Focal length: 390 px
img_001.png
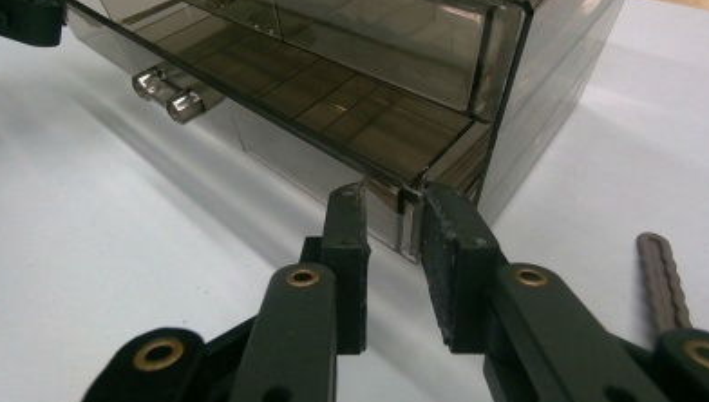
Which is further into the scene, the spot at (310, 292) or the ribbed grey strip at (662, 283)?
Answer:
The ribbed grey strip at (662, 283)
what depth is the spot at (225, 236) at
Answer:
173 mm
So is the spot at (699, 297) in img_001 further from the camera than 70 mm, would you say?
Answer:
Yes
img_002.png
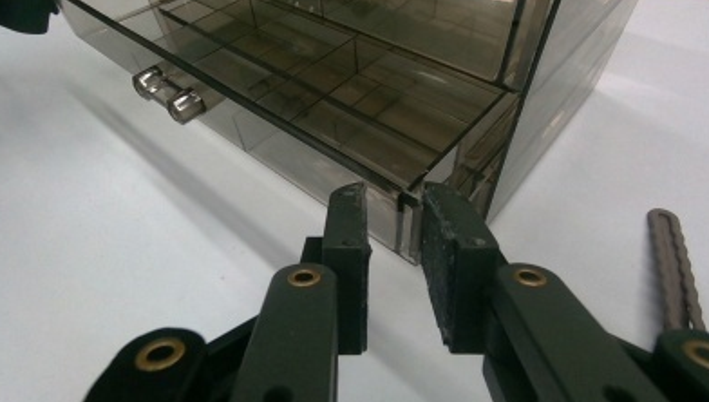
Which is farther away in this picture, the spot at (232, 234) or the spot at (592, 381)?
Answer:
The spot at (232, 234)
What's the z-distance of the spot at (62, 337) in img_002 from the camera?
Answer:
151 mm
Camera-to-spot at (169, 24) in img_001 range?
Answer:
246 mm
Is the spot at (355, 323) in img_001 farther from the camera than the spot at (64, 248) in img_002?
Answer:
No
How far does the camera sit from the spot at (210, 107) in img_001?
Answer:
148 mm
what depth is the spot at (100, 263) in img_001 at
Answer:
170 mm
